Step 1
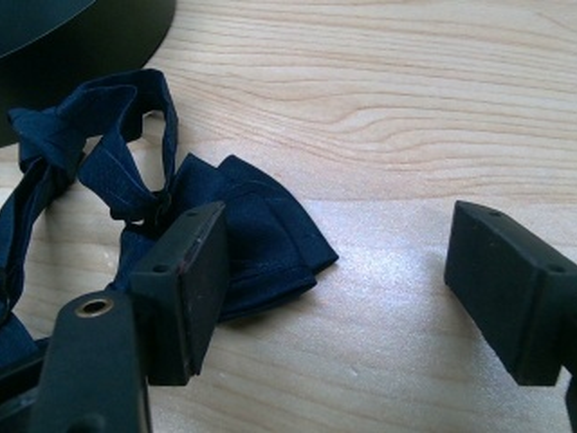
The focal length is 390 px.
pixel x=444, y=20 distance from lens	0.159 meters.
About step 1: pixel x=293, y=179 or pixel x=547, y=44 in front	Pixel x=293, y=179.
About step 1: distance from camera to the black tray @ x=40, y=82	0.133 meters.
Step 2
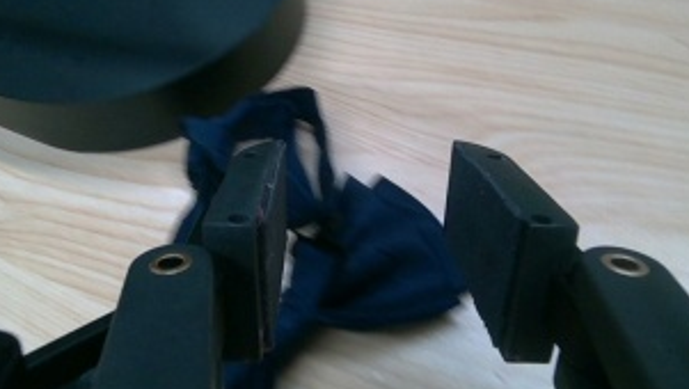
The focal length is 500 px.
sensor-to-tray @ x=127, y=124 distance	0.179 meters.
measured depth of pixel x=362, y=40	0.216 meters.
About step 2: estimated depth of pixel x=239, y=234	0.074 meters.
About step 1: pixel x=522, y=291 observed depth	0.066 meters.
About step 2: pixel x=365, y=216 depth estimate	0.151 meters.
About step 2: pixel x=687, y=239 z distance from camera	0.160 meters.
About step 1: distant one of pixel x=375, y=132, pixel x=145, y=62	Pixel x=145, y=62.
